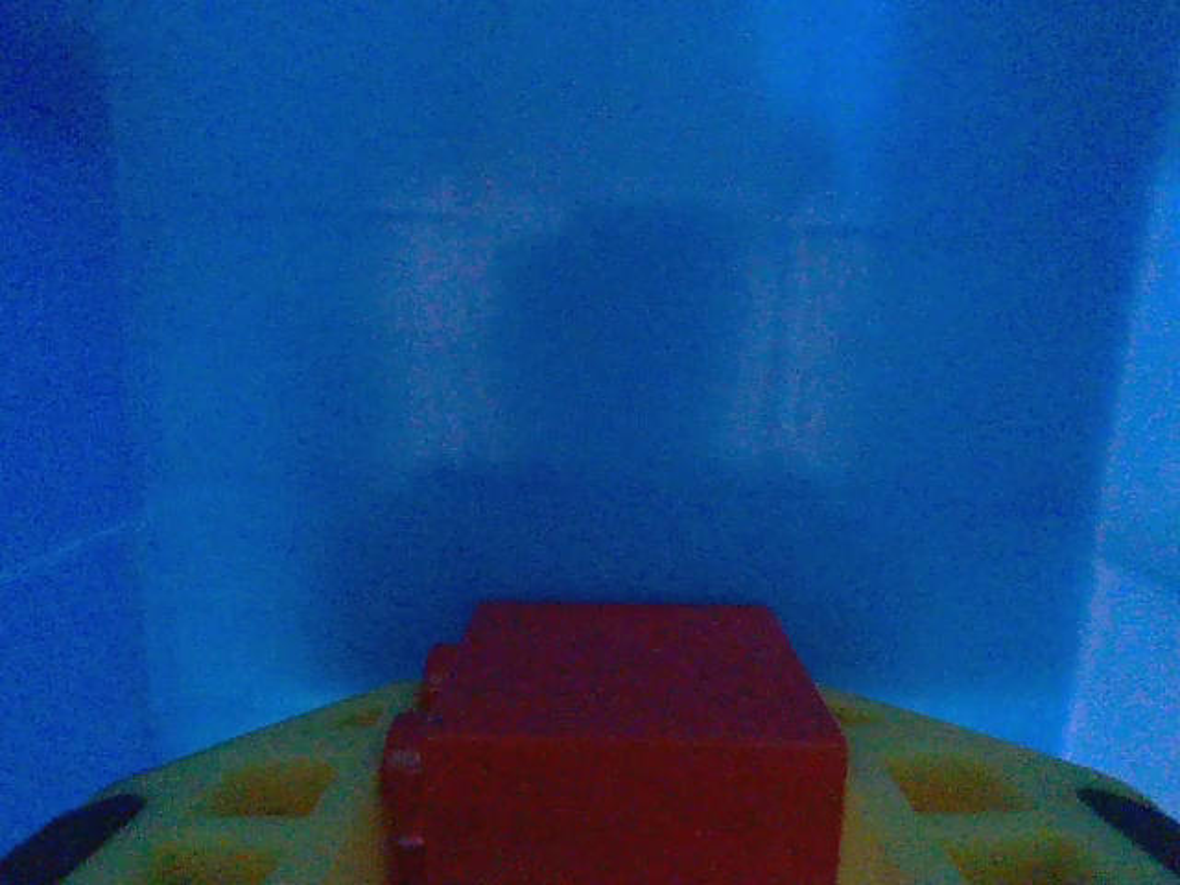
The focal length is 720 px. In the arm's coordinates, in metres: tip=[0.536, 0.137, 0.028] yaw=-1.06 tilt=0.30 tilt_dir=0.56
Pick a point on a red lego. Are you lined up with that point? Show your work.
Red lego: at (620, 729)
Where the gripper would land: (603, 717)
Offset right in the picture: about 0.002 m
Offset up in the picture: about 0.013 m
Picture right, in the arm's axes = (cos(yaw), sin(yaw)) = (cos(-1.06), sin(-1.06)) = (0.489, -0.872)
Picture up, in the arm's axes = (-sin(yaw), cos(yaw)) = (0.872, 0.489)
Move = offset right * picture right + offset up * picture up = 0.002 * (0.489, -0.872) + 0.013 * (0.872, 0.489) = (0.012, 0.005) m
Target = tip + move = (0.536, 0.137) + (0.012, 0.005) = (0.548, 0.142) m
Distance to move = sqrt(0.012^2 + 0.005^2) = 0.013 m
Lined up (within 0.02 m)? 0.013 < 0.02, so yes
